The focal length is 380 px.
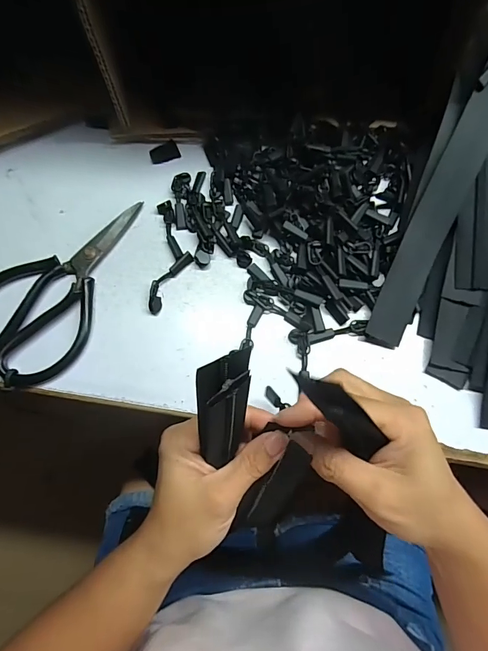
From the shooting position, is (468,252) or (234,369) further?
(468,252)

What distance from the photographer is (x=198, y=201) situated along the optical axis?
0.345m

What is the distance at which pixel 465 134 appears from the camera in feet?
1.014

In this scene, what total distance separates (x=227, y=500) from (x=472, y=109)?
34.5 cm

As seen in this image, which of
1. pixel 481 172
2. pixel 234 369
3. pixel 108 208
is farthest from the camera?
pixel 108 208

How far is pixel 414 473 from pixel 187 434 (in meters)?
0.127

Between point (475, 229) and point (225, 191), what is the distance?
214mm

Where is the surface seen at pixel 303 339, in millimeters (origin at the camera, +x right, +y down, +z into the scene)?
(48, 11, 310)

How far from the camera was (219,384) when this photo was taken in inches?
7.45

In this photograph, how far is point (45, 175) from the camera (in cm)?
36.8

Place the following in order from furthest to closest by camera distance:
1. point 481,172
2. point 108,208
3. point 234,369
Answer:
point 108,208 > point 481,172 > point 234,369

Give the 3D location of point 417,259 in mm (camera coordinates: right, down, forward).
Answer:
(143, -54, 315)

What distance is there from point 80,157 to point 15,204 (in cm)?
7.6

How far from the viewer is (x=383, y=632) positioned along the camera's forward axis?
30.2 centimetres

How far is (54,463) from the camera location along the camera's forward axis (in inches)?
58.26

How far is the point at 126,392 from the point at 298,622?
0.201m

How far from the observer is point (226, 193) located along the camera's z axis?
35.3 cm

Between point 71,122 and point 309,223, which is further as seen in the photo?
point 71,122

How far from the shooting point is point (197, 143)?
1.234 feet

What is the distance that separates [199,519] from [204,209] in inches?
9.68

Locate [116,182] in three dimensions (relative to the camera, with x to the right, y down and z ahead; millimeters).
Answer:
(-121, -136, 364)

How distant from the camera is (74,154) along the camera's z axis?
14.77 inches
